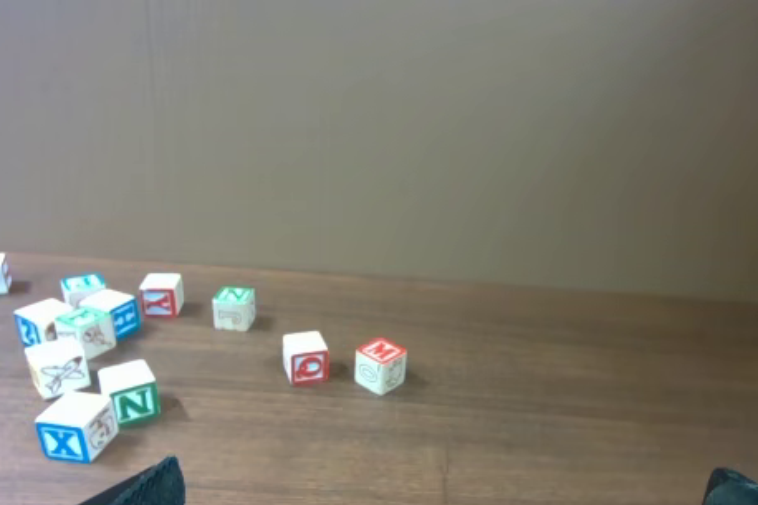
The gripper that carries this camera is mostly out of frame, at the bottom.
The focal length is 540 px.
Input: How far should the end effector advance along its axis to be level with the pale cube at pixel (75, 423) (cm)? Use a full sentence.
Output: The forward offset of the pale cube at pixel (75, 423) from the gripper's fingertips along the approach axis is 18.5 centimetres.
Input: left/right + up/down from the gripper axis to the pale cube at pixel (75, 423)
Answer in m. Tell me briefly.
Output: The gripper should go 0.222 metres left and 0.130 metres down.
